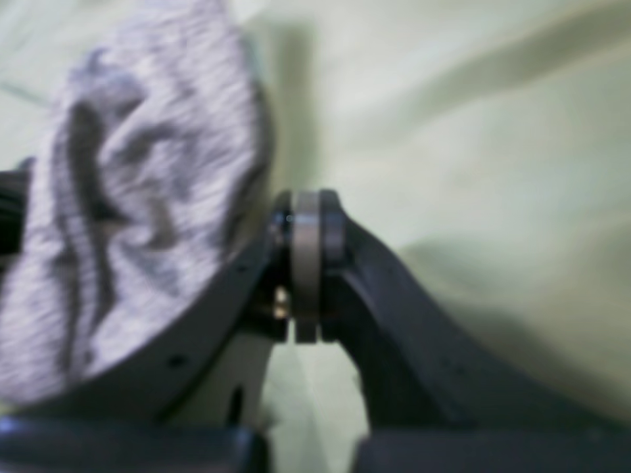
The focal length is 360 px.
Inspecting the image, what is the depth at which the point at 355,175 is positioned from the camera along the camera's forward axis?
0.600ft

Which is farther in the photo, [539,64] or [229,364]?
[539,64]

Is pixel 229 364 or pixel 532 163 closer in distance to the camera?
pixel 229 364

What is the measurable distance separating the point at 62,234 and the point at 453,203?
0.208 metres

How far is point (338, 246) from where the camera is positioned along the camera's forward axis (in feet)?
0.293

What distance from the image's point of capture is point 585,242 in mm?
140

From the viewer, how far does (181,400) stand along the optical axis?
0.166 feet

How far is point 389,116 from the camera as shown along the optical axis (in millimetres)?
186

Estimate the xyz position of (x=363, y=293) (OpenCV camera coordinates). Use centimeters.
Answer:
(1.0, 1.2, 7.6)

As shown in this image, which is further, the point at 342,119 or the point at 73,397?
the point at 342,119

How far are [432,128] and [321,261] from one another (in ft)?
0.386

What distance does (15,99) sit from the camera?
12.92 inches

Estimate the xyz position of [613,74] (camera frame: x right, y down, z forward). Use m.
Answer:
(0.130, -0.071, 0.156)

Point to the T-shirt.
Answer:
(141,198)

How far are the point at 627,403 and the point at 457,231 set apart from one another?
8.2cm

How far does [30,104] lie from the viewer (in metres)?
0.315

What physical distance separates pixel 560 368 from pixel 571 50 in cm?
14.1

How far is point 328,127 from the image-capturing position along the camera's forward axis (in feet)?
0.648
